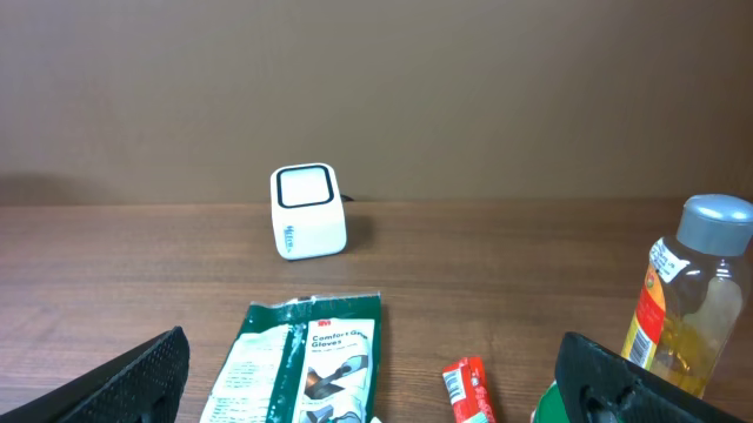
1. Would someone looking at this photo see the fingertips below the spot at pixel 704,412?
No
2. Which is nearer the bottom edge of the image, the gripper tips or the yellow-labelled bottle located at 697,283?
The gripper tips
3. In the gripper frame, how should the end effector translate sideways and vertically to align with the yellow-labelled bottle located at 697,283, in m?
0.184 m to the right, then 0.056 m down
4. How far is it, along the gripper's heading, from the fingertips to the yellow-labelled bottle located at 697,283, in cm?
Roughly 10.8 cm
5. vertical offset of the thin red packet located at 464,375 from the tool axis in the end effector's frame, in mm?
162 mm down
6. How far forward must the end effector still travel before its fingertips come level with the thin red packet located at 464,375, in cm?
Roughly 13.8 cm
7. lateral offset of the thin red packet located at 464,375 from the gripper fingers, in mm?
68 mm to the right
